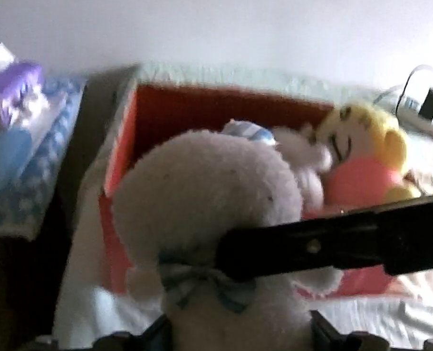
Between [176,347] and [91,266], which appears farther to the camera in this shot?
[91,266]

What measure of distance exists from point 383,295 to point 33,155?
514 mm

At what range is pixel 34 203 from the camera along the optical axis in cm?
42.1

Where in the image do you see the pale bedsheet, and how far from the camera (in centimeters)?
[401, 325], 32.7 centimeters

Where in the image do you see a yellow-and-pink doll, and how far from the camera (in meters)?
[367,154], 0.333 meters

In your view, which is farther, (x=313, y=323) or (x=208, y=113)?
(x=208, y=113)

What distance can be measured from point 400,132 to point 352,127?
53mm

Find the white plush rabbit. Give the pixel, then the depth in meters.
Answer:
(206, 185), 0.110 meters

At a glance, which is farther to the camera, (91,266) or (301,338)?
(91,266)

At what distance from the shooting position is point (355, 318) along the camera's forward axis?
1.078ft

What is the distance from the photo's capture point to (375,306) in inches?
13.47

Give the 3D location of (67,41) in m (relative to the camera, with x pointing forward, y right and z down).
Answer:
(0.706, -0.335, -0.311)

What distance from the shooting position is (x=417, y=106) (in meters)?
0.748

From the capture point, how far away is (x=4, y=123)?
52.1 cm

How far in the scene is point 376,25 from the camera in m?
0.721

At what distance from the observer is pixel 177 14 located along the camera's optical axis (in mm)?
700

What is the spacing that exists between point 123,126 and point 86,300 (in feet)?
0.546

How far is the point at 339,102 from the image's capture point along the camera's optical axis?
2.478 ft

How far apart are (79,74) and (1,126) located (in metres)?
0.285

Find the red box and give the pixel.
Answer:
(120,163)

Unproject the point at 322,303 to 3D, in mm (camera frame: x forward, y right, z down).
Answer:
(339, 111, 132)
